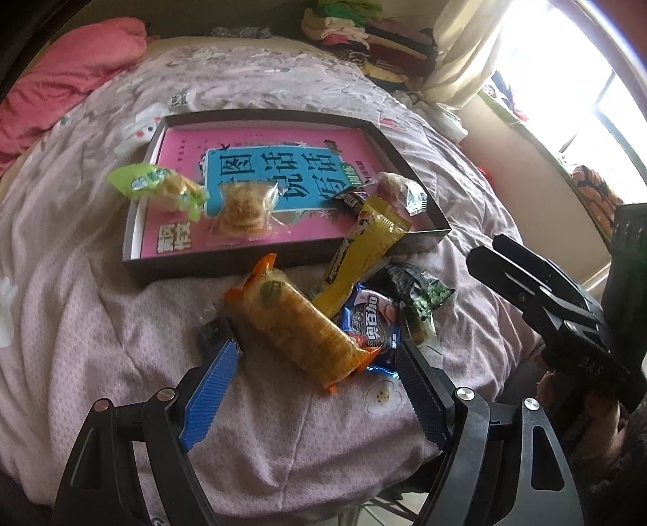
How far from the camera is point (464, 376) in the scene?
191 millimetres

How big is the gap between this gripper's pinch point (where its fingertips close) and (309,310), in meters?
0.021

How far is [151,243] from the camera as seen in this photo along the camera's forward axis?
172 millimetres

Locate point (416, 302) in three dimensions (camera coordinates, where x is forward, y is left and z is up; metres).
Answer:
(0.187, -0.078, -0.021)

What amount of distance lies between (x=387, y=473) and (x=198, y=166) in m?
0.336

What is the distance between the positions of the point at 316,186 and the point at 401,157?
5.25 inches

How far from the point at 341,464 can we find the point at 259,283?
13.6cm

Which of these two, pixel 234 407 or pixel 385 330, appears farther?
pixel 385 330

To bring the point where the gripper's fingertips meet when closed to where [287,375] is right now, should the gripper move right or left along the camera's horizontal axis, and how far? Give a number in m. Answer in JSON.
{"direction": "left", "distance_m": 0.020}

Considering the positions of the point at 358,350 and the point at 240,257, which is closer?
the point at 358,350

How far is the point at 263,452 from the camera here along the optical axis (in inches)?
5.01

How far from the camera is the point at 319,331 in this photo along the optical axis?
0.144 m

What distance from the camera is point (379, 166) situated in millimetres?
306

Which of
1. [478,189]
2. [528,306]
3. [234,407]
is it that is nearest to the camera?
[528,306]

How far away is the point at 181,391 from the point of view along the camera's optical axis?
0.072 m

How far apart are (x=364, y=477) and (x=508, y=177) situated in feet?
5.909

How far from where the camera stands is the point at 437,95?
3.845 ft

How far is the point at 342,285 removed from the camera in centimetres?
17.0

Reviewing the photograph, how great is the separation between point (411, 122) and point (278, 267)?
22.05 inches

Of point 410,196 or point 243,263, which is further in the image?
point 410,196

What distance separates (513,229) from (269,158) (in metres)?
0.440

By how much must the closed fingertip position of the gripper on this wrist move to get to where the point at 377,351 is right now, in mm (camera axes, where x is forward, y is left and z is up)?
(22, -38, -13)

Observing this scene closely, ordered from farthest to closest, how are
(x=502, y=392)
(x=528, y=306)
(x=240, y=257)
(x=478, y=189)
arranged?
(x=478, y=189)
(x=502, y=392)
(x=240, y=257)
(x=528, y=306)

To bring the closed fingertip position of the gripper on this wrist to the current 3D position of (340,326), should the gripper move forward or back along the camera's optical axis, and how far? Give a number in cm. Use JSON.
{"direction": "forward", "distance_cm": 4.2}

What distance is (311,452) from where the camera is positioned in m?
0.135

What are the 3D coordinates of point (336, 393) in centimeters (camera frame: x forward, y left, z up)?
(16.4, -1.3, -8.3)

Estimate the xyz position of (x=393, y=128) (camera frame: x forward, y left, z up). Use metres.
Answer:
(0.424, -0.152, 0.301)
